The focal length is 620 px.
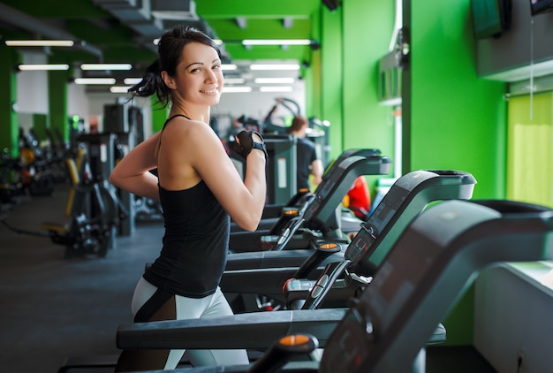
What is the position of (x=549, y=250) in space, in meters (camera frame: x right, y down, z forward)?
(0.44, 0.10, 1.01)

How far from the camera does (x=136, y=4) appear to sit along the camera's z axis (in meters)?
9.02

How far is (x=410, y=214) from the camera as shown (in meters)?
1.93

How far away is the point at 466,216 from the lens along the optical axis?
1.03 meters

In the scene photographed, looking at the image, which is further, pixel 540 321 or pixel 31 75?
pixel 31 75

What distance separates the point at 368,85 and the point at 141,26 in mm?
4592

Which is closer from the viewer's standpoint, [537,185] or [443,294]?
[443,294]

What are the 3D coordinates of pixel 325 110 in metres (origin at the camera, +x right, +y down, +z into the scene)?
(0.75, -1.17, 9.52)

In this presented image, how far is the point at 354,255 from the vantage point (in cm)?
221

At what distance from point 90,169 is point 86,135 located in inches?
17.0

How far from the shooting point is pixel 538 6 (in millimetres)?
2838

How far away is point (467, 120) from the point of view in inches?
151

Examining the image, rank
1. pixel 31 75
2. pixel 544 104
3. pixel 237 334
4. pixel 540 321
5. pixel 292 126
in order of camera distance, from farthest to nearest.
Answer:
1. pixel 31 75
2. pixel 292 126
3. pixel 544 104
4. pixel 540 321
5. pixel 237 334

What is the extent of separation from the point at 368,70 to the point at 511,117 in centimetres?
410

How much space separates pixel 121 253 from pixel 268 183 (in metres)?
3.02

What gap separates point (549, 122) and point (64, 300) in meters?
4.02

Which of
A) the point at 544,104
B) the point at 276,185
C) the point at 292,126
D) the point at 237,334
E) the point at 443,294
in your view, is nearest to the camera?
the point at 443,294

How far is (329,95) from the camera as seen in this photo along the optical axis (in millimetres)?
9531

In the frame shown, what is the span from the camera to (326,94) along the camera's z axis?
952 cm

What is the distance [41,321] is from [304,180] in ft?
8.72

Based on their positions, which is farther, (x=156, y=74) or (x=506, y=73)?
(x=506, y=73)

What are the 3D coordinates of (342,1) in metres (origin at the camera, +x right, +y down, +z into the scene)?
(0.83, -2.34, 7.86)

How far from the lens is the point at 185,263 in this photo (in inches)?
74.0
